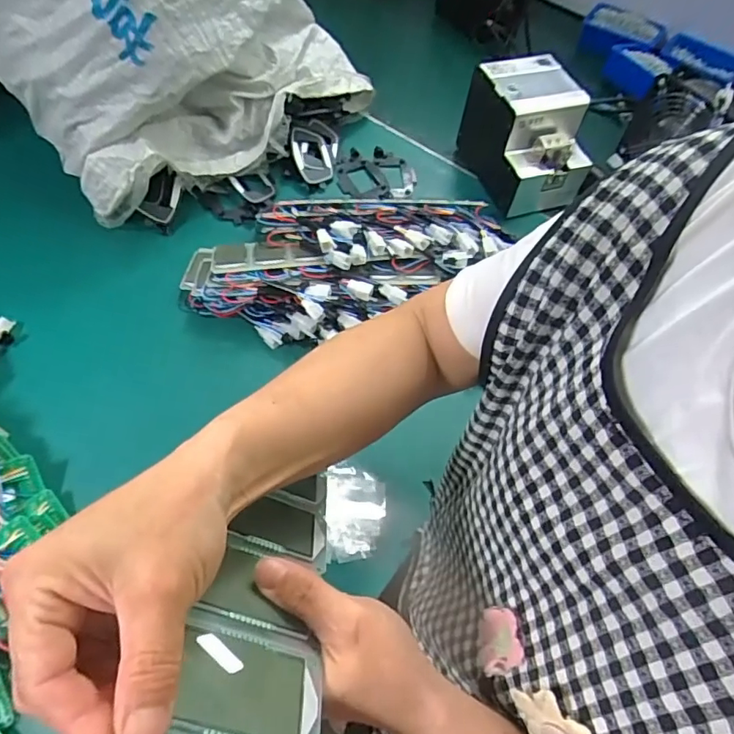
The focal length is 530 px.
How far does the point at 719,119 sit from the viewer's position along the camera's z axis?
74.5 centimetres

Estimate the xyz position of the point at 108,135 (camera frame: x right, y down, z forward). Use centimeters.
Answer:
(-33.3, -29.7, 68.0)

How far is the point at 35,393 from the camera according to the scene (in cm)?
61.1

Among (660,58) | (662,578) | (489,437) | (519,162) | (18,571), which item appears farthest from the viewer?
(660,58)

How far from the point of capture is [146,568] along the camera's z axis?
192mm

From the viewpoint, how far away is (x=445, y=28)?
1.074 m

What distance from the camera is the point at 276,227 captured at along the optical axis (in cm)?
71.8

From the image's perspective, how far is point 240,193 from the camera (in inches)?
31.31

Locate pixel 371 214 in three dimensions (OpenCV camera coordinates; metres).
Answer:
(0.006, -0.208, 0.720)

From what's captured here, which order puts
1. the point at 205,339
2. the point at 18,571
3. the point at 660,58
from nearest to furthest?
the point at 18,571 → the point at 205,339 → the point at 660,58

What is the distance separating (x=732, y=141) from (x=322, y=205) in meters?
0.555

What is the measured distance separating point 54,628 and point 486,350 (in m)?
0.258

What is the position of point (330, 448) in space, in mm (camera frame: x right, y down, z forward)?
(-21, 46, 296)

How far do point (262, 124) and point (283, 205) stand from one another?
158 mm

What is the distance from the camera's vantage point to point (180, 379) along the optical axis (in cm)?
65.7

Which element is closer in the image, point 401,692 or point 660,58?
point 401,692

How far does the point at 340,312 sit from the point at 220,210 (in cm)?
28.9

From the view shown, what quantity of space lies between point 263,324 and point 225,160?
302mm

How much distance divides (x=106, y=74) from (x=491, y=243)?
52.3cm

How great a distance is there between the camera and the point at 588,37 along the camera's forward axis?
3.376 feet

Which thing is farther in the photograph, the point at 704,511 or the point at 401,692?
the point at 401,692

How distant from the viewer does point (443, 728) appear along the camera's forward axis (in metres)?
0.245

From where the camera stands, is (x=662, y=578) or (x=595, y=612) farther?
(x=595, y=612)
